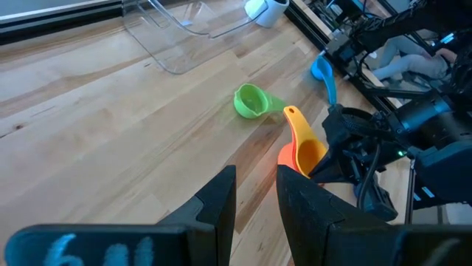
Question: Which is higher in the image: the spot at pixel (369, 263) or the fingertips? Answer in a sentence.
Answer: The fingertips are higher in the image.

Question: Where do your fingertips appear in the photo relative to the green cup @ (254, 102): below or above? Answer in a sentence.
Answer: In the photo, the fingertips are below the green cup @ (254, 102).

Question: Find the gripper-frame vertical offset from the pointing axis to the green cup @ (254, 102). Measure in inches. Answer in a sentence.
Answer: The up/down offset of the green cup @ (254, 102) from the tool axis, in the gripper frame, is 1.8 in down.

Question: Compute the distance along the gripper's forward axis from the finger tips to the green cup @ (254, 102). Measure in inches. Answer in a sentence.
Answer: Projected onto the approach axis, the distance from the fingertips to the green cup @ (254, 102) comes to 14.6 in.

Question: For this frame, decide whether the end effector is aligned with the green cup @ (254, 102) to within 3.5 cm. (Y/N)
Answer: N

